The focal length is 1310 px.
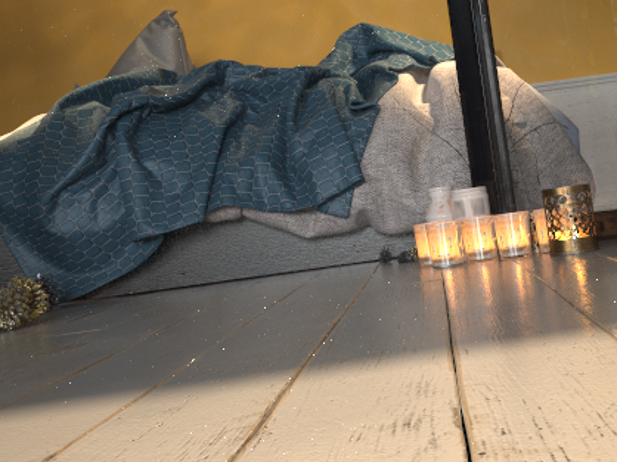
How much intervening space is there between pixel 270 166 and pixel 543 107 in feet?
2.93

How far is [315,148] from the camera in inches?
140

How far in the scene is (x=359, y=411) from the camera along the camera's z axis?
1055mm

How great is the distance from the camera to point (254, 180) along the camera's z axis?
358 cm

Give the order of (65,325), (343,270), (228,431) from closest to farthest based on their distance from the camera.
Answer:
(228,431)
(65,325)
(343,270)

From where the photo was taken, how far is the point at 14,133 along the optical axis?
392 cm

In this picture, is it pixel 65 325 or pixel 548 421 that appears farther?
pixel 65 325

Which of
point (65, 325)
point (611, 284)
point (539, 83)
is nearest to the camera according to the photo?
point (611, 284)

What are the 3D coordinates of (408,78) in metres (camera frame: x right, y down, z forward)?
(0.29, -0.44, 3.81)

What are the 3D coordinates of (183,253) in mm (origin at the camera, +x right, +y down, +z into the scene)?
(-341, 57, 3726)

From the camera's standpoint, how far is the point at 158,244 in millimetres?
3601

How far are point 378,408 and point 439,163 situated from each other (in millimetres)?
2484

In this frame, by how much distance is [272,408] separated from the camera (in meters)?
1.15

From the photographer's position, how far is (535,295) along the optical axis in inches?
72.4

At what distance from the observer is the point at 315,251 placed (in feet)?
12.1

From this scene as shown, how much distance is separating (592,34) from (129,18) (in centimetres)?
343

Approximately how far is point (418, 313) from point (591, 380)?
2.68 feet

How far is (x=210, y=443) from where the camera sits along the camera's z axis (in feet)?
3.29

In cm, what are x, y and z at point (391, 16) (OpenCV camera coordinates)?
(37, -96, 581)

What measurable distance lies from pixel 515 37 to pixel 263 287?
0.84 meters

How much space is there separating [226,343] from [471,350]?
1.84ft

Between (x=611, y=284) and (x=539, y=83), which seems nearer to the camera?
(x=611, y=284)

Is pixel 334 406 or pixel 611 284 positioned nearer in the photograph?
pixel 334 406
